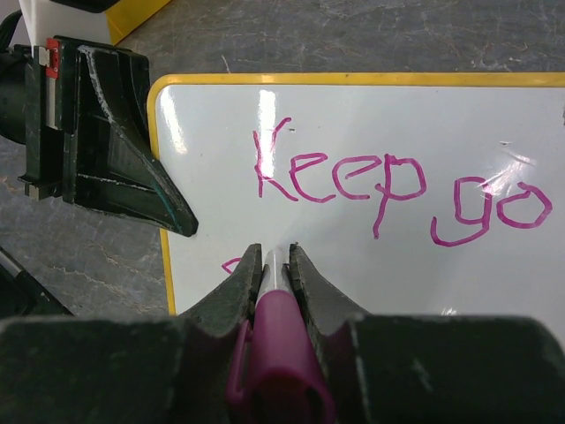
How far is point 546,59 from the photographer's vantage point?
0.30 m

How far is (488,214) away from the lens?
16.4 cm

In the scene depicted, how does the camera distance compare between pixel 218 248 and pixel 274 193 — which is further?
pixel 218 248

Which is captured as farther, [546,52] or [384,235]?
[546,52]

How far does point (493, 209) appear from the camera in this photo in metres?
0.16

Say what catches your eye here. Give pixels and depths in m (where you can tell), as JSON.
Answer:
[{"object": "short pink stroke", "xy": [229, 264]}, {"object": "pink-capped marker", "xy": [282, 353], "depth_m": 0.068}]

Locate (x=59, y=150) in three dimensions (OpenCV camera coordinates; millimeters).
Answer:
(-138, -39, 213)

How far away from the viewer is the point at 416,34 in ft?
1.16

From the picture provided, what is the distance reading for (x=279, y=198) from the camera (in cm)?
20.4

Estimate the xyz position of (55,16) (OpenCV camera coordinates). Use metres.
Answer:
(-0.124, -0.108, 0.188)

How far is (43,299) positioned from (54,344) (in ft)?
1.35

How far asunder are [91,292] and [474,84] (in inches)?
14.61

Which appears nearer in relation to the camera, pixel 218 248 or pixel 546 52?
pixel 218 248

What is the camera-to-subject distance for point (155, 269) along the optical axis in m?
0.34

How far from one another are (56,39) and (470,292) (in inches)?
10.08

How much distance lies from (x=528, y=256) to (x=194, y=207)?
0.618 feet

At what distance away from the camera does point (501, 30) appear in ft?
1.07

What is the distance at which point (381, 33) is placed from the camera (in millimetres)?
366
